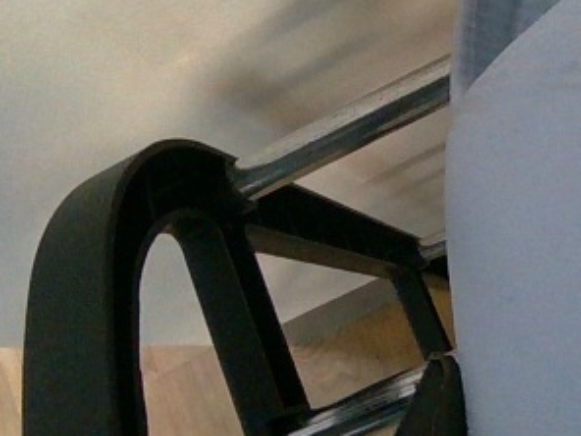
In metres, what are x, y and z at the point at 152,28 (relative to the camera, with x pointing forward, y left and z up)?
(0.194, 0.033, 0.045)

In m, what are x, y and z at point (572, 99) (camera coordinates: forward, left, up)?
(0.073, -0.027, 0.011)

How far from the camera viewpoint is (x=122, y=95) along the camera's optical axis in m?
0.22

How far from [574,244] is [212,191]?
0.10 meters

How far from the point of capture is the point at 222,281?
164mm

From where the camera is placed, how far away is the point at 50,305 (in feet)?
0.39

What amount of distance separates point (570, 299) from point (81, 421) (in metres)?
0.07

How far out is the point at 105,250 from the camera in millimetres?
119

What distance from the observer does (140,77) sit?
8.33 inches

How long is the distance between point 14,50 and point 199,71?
0.155ft

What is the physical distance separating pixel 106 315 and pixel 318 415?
0.06 meters

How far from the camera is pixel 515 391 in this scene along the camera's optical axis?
7.3 centimetres

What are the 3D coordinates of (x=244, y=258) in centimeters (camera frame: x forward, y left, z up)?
(16.9, 0.9, -0.8)

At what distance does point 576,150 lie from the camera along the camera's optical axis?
71 mm

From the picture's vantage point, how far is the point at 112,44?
0.20 metres

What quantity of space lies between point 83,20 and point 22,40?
0.047 ft

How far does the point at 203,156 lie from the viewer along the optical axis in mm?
157
